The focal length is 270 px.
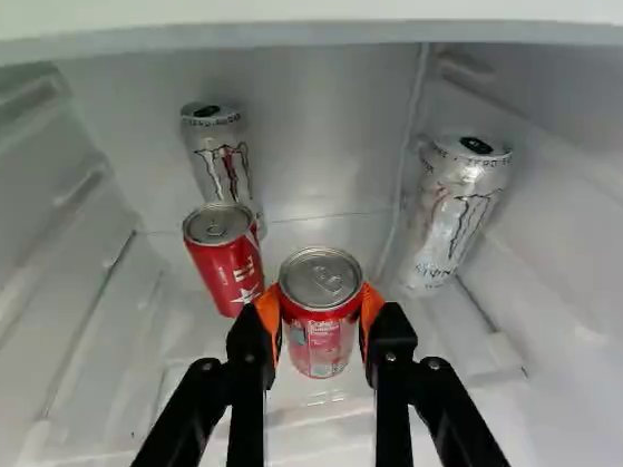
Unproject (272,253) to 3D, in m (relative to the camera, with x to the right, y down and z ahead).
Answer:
(-0.061, 0.032, 0.417)

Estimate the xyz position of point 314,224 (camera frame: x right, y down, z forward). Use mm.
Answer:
(6, -13, 397)

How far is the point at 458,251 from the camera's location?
224 mm

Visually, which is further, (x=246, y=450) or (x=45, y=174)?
(x=45, y=174)

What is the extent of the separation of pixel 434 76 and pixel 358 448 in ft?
1.45

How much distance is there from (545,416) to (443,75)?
0.33 meters

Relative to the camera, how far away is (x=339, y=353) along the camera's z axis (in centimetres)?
19.0

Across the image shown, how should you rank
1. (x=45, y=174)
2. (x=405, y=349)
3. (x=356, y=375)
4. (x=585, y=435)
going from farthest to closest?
(x=356, y=375) → (x=45, y=174) → (x=585, y=435) → (x=405, y=349)

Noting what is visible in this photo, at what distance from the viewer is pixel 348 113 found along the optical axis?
12.29 inches

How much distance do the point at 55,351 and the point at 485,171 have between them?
14.33 inches

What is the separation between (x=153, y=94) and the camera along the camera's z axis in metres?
0.28

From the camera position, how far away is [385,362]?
0.391 ft

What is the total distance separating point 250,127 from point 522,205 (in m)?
0.27

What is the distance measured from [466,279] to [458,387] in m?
0.21

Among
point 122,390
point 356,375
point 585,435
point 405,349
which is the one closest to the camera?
point 405,349

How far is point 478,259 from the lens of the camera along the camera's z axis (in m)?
0.26

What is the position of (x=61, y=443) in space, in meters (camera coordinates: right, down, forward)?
(-0.194, 0.162, 0.192)

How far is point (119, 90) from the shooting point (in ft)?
0.90

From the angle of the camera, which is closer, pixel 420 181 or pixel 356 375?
pixel 420 181

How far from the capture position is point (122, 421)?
0.27m

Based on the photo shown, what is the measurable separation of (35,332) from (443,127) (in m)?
0.42

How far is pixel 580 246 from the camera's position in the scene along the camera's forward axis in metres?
0.16

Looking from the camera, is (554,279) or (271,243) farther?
(271,243)
